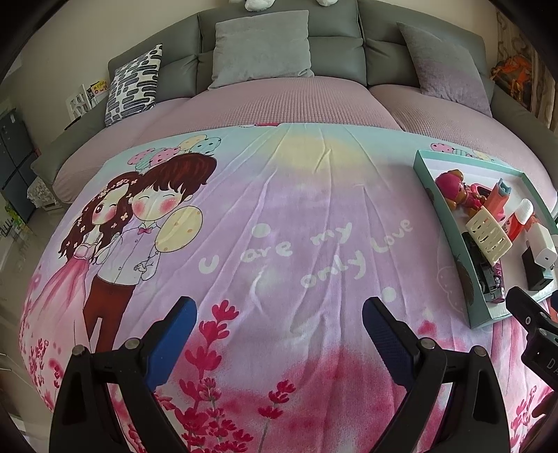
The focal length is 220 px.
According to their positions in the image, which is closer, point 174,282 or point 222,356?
point 222,356

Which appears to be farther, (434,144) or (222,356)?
(434,144)

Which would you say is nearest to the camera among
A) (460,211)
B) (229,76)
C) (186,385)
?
(186,385)

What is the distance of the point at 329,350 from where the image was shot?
0.455 feet

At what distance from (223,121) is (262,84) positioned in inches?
10.99

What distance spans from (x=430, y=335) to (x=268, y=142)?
12.77 inches

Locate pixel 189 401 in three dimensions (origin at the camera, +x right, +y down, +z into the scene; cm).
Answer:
(-6.8, 12.3, 11.9)

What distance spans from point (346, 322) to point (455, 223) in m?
0.143

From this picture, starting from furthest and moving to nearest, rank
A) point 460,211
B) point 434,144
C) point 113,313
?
1. point 434,144
2. point 460,211
3. point 113,313

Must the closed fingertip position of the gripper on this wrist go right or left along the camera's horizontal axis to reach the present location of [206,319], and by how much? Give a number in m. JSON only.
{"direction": "left", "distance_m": 0.059}

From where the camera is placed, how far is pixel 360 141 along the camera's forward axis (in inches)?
11.49

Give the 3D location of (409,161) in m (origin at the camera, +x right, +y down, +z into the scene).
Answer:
(0.192, -0.115, 0.256)

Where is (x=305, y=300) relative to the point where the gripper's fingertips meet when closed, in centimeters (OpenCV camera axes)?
(2.2, 1.3, 3.6)

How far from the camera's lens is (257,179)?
25.7cm

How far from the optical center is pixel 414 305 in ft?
0.481

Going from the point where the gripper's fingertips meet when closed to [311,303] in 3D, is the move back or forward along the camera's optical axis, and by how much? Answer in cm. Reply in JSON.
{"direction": "forward", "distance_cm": 3.3}

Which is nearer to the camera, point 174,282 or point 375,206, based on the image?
point 174,282

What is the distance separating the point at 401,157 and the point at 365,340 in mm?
263

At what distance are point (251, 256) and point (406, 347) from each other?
15.3 cm

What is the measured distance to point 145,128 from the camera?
22.77 inches

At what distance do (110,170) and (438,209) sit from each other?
60.1 centimetres

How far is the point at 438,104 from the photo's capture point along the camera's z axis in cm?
43.8

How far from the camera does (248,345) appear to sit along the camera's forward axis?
0.147m

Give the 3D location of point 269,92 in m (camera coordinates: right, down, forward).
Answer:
(-0.026, -0.418, 0.502)

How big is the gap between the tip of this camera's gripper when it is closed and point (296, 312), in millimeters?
40

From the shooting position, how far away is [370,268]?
0.574ft

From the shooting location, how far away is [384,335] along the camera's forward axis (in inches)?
3.29
